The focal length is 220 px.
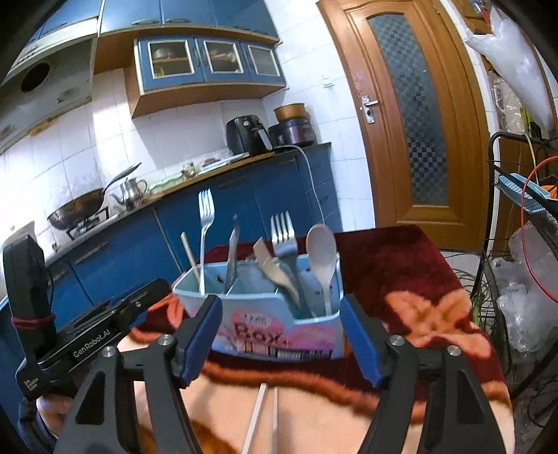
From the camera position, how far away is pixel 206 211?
11.35 inches

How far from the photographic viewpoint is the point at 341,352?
21.5cm

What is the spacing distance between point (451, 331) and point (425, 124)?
1.23 metres

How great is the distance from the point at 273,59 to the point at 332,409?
187.0 centimetres

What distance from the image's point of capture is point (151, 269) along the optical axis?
2.253ft

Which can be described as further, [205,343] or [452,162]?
[452,162]

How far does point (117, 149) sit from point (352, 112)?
1.48 meters

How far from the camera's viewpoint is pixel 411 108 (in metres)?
0.88

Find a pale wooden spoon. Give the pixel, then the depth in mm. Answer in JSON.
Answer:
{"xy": [323, 258], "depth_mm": 203}

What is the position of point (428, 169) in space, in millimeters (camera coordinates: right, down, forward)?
(895, -439, 1008)

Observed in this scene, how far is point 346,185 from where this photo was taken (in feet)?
4.91

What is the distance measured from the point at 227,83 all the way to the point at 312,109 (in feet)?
2.15

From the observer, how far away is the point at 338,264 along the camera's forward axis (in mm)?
201

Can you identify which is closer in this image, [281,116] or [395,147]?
[395,147]

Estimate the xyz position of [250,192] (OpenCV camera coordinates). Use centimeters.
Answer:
(-13.7, -23.6, 98.8)

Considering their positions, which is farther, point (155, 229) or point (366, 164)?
point (366, 164)

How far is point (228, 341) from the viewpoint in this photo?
0.776 ft

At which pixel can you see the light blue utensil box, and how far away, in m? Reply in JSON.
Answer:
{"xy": [279, 328], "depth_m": 0.200}

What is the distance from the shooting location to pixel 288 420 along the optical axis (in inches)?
6.07
